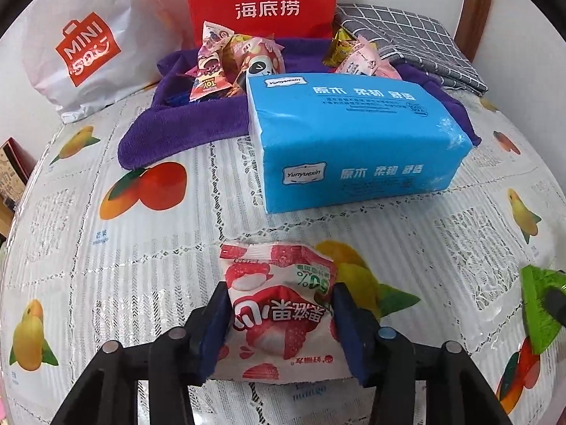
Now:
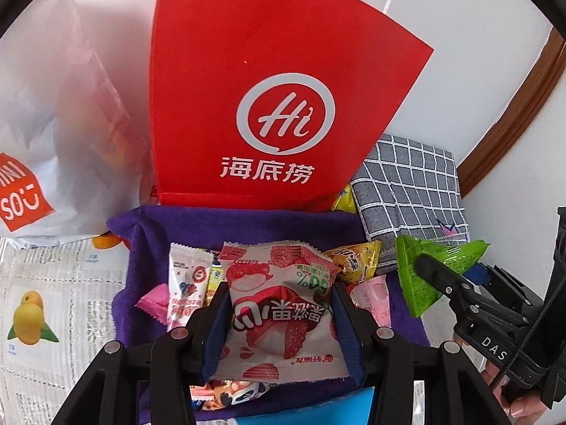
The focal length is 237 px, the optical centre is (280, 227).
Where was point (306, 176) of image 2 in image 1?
[296, 9]
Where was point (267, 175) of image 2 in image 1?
[268, 12]
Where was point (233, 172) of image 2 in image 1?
[244, 14]
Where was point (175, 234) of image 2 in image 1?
hidden
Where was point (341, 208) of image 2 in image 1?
[341, 40]
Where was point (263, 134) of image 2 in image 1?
out of view
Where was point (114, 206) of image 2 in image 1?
[163, 52]
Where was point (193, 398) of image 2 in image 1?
[212, 91]
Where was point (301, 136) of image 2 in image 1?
out of view
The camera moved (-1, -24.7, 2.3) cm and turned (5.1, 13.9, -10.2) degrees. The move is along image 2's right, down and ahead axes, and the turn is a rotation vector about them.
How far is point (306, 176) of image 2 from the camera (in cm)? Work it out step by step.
Same point in image 1: (296, 9)
Lens distortion: too large to triangulate
Estimated depth ≈ 25.0 cm
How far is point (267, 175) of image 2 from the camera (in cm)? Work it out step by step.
Same point in image 1: (268, 12)
Lens distortion: too large to triangulate
Estimated depth ≈ 24.0 cm
